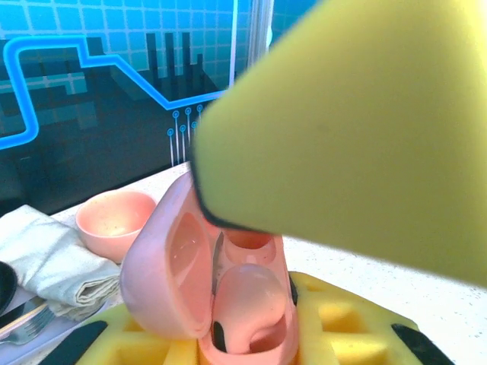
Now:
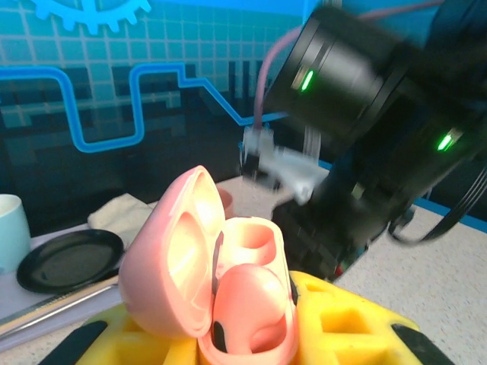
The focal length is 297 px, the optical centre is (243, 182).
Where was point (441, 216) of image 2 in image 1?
hidden
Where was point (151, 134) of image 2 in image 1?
[49, 128]
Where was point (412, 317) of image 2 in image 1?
hidden
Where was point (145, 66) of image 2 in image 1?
[27, 40]
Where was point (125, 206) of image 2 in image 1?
[22, 224]
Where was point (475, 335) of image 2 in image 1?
hidden
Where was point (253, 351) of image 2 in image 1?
moved
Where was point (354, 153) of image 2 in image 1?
moved
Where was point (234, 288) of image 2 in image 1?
moved
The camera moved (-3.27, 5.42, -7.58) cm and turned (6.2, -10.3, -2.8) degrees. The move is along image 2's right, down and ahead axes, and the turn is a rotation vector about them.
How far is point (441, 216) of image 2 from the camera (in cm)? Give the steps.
In image 1: hidden, so can't triangulate
Depth by eye ~ 65.3 cm
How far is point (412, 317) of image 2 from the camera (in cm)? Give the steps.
In image 1: hidden, so can't triangulate
Depth by eye ~ 40.7 cm
